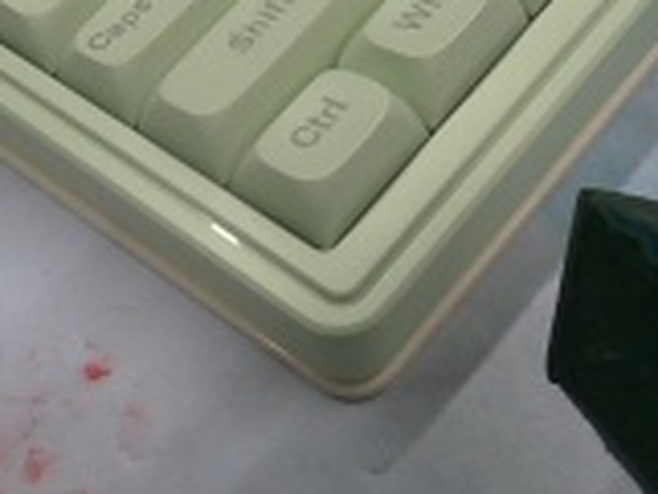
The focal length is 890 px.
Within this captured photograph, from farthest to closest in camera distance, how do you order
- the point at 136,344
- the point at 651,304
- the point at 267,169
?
the point at 136,344 > the point at 267,169 > the point at 651,304

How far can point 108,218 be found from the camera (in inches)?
5.75

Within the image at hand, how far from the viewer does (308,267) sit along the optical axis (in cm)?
11.9

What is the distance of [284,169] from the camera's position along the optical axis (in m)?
0.12

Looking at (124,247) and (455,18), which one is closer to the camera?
(455,18)

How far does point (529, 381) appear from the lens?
130 millimetres

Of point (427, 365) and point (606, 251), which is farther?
point (427, 365)

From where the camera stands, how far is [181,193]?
12.7 centimetres

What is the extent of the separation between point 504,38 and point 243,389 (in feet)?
0.21

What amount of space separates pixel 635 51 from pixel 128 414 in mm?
94

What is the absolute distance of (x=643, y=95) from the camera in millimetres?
151

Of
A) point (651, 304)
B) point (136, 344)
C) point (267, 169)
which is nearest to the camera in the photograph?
point (651, 304)

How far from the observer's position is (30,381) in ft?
0.46

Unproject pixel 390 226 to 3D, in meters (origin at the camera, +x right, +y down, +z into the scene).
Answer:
(0.007, -0.003, 0.120)

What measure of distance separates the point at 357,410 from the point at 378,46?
52 mm

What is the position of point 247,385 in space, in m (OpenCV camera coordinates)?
(-0.013, 0.021, 0.135)

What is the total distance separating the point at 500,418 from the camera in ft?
0.42

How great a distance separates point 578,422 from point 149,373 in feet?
0.21

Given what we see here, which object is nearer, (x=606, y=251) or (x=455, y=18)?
(x=606, y=251)

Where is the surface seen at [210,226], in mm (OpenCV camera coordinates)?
(-17, -3, 125)

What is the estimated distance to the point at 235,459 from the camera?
0.425ft

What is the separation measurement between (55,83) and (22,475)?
6.2 centimetres
